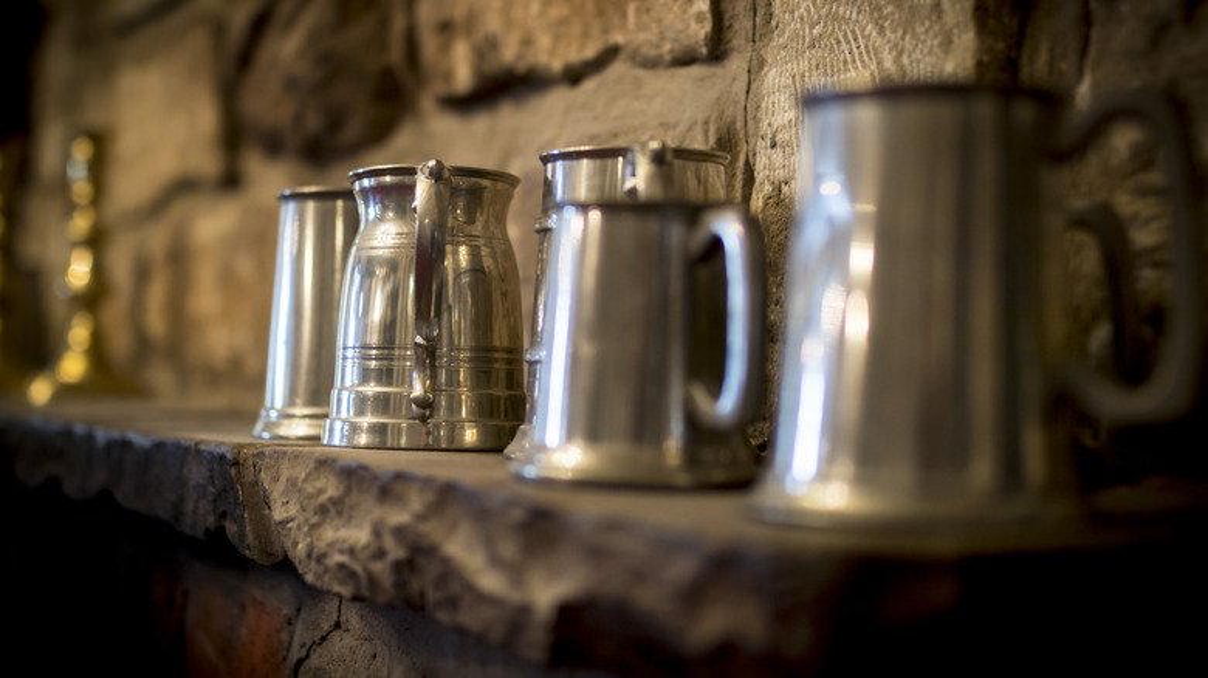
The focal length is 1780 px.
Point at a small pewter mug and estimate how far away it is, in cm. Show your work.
Pixel: (950, 311)
Opposite edges: (891, 528), (1008, 92)
Size in the image = √((1008 - 891)² + (528 - 92)²) = 451 px
True size ≈ 12.5 cm
Distance = focal length × true size / size in the image = 1780 × 12.5 / 451 = 49.3 cm
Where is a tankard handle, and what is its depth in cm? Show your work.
Pixel: (1183, 276)
Opposite edges: (1153, 96), (1153, 421)
Size in the image = 421 - 96 = 325 px
True size ≈ 9.1 cm
Distance = focal length × true size / size in the image = 1780 × 9.1 / 325 = 49.8 cm
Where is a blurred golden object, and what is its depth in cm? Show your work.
Pixel: (81, 291)
Opposite edges: (75, 390), (87, 133)
Size in the image = √((87 - 75)² + (390 - 133)²) = 257 px
True size ≈ 16.5 cm
Distance = focal length × true size / size in the image = 1780 × 16.5 / 257 = 114.3 cm
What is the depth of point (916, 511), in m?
0.48
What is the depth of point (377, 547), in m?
0.58
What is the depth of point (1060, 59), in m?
0.57
